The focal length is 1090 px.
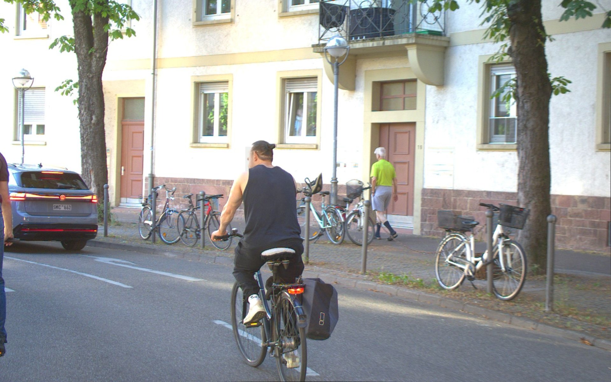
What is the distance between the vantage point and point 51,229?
18.3 meters

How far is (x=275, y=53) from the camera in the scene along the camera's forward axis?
84.7 feet

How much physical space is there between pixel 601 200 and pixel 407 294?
6.06m

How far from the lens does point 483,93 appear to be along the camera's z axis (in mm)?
20925

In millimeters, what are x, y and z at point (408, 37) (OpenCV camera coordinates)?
(2043, -2910, 21290)

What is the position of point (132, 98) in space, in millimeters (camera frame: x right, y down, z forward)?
(-4738, -2438, 30196)

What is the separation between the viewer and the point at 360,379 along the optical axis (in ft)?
26.6

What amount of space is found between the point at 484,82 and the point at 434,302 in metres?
8.67

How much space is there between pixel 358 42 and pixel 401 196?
446 cm

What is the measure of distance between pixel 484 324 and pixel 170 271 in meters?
5.95

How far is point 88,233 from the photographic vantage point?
1882 centimetres

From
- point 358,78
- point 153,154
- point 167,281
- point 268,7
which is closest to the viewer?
point 167,281

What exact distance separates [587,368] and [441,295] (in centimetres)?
440

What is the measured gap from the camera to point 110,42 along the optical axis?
2429 cm

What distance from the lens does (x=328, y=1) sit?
82.3 ft

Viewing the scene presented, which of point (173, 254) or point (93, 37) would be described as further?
point (93, 37)

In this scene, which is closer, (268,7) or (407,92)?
(407,92)

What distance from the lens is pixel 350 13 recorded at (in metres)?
22.8

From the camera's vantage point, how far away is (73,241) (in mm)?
19769

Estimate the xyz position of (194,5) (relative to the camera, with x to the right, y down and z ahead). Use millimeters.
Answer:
(-2785, -4596, 27804)

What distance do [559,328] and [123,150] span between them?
68.5 feet

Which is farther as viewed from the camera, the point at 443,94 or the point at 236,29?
the point at 236,29

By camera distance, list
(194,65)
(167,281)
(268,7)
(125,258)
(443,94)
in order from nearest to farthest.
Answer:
(167,281)
(125,258)
(443,94)
(268,7)
(194,65)
